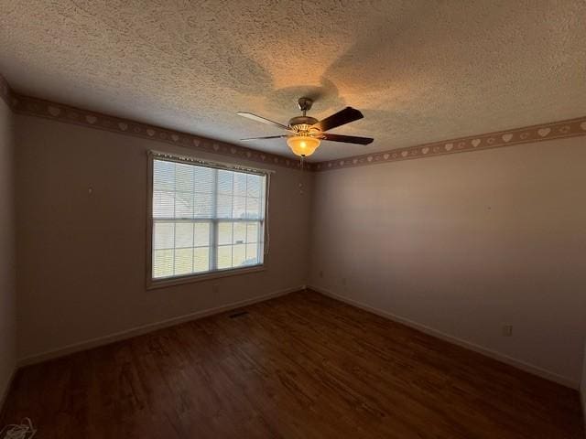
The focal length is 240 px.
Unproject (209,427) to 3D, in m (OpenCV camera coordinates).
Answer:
(-0.59, 1.46, 1.72)

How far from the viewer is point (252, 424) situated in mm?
1755

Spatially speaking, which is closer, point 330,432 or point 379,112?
point 330,432

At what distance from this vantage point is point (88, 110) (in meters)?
2.46

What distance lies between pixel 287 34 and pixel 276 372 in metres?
2.65

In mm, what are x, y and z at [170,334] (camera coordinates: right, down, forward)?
(-1475, 1387, 2953)

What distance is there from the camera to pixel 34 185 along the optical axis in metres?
2.27

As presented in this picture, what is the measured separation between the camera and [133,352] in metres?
2.55

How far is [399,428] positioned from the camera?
69.5 inches

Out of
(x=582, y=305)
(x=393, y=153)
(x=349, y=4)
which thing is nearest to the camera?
(x=349, y=4)

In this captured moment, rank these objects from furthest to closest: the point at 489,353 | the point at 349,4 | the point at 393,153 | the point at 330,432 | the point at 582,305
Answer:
1. the point at 393,153
2. the point at 489,353
3. the point at 582,305
4. the point at 330,432
5. the point at 349,4

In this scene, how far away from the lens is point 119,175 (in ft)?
8.85

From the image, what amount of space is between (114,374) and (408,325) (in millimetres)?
3444

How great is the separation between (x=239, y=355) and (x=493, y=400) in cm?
233

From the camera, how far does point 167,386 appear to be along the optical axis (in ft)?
6.86

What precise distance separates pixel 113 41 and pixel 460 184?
3484mm

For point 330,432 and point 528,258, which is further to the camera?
point 528,258

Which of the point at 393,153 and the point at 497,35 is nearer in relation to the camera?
the point at 497,35

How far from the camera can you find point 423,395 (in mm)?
2092

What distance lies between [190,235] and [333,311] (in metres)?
2.41

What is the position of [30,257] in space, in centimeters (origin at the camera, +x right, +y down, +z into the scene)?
(-244, 35, 227)

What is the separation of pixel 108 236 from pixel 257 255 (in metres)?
2.08

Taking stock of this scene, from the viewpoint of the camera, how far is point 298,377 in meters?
2.27
